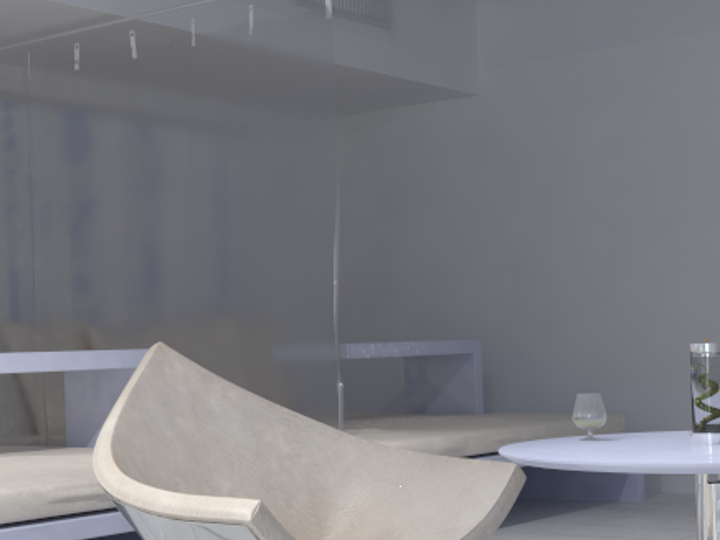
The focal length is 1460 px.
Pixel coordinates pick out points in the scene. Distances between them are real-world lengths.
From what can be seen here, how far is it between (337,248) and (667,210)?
257 centimetres

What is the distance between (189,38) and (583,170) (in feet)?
8.50

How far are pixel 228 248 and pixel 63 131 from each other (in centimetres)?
97

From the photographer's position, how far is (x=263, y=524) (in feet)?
8.39

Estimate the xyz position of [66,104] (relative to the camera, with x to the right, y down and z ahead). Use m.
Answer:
(-1.12, -0.63, 5.63)

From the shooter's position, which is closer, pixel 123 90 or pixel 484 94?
pixel 123 90

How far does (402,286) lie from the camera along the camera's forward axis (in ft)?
25.6

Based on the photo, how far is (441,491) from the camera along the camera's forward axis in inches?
127

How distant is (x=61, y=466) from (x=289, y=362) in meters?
0.93

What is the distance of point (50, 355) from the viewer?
15.9 ft

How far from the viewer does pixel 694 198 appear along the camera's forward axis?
6835mm

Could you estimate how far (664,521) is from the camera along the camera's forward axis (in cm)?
581

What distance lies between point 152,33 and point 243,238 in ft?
3.95

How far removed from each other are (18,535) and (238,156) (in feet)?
5.94

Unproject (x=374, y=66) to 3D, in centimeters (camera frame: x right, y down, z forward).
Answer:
(6, -94, 682)

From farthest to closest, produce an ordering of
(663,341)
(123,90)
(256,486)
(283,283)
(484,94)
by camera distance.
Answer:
1. (484,94)
2. (663,341)
3. (123,90)
4. (283,283)
5. (256,486)

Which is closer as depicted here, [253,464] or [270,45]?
[253,464]

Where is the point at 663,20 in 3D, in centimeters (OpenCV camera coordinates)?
(142, -117, 695)

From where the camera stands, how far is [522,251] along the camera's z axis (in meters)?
7.37

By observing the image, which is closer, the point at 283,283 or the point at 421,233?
the point at 283,283

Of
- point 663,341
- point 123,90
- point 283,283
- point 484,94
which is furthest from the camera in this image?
point 484,94

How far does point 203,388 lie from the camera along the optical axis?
10.9 ft

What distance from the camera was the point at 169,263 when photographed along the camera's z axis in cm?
529
